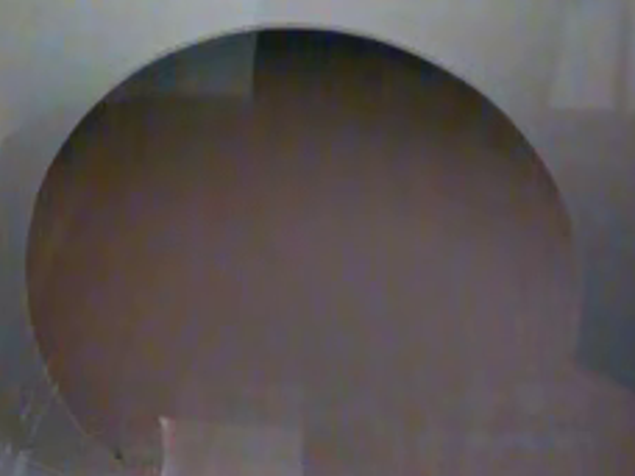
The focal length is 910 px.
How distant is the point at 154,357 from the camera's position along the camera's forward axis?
0.08 meters

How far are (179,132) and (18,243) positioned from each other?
1.6 cm

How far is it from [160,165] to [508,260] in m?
0.03

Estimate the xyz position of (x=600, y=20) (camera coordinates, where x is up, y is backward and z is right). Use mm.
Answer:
(16, -65, 21)

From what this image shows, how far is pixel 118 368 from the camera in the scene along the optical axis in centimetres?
7.8

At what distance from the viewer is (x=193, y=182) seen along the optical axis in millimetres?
72

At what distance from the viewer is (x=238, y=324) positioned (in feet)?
0.25

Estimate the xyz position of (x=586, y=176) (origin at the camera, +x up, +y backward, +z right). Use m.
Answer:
(0.005, -0.070, 0.021)

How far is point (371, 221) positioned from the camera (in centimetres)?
7.2

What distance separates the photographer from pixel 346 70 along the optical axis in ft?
0.22

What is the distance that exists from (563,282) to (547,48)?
19 mm

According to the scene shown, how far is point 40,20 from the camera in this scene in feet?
0.22

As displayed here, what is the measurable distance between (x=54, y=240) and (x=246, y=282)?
0.052 ft

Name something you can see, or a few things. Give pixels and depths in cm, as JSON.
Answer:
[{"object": "phone", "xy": [318, 304], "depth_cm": 7.5}]

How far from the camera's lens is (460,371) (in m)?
0.08
